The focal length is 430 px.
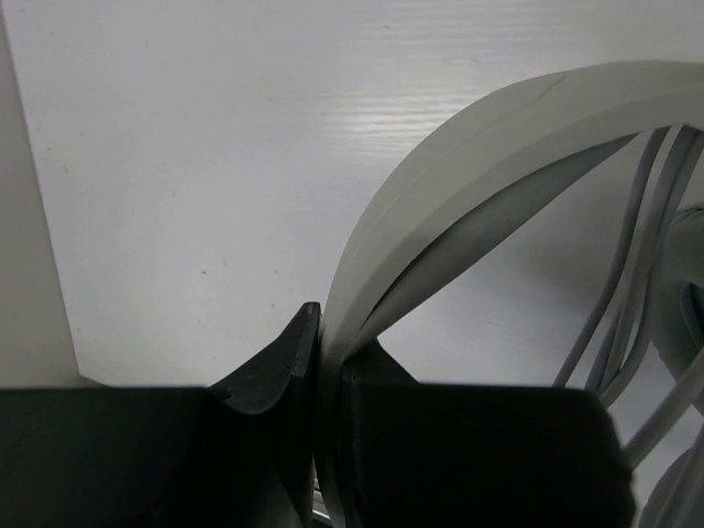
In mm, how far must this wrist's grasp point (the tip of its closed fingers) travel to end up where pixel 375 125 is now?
158

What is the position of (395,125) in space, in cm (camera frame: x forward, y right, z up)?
(26.1, 2.6, 8.6)

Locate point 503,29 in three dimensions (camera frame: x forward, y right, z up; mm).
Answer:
(222, 78, 124)

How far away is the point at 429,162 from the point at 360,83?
18.9 cm

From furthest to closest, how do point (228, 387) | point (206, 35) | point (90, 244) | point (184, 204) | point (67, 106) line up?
point (90, 244)
point (67, 106)
point (184, 204)
point (206, 35)
point (228, 387)

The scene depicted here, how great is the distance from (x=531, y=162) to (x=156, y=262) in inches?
14.78

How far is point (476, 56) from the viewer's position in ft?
0.757

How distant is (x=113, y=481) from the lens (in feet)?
0.096

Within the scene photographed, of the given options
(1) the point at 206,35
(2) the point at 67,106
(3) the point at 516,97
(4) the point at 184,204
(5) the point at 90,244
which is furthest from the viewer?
(5) the point at 90,244

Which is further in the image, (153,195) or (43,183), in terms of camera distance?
(43,183)

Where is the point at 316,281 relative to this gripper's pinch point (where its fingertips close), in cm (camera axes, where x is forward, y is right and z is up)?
(17.0, -2.0, 0.7)

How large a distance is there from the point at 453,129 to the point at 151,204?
336mm

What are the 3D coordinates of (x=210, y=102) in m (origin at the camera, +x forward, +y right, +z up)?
(0.316, -0.104, 0.121)

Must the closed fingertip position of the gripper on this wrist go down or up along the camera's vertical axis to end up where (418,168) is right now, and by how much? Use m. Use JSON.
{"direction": "up", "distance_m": 0.039}

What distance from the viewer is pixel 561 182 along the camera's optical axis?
89mm

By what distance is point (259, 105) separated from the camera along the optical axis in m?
0.298

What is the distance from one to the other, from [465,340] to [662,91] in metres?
0.220

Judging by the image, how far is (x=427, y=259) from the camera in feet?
0.303

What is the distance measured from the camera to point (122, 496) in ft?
0.094

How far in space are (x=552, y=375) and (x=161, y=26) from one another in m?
0.363

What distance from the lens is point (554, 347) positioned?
25.6 cm

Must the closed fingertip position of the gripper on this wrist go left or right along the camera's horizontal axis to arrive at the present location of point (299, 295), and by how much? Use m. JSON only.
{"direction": "left", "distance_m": 0.034}

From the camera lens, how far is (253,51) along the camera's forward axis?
0.288 metres

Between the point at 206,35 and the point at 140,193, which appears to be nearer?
the point at 206,35

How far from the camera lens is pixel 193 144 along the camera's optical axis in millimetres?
333

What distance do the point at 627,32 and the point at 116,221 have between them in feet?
1.337

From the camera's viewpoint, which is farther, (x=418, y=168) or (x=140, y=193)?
(x=140, y=193)
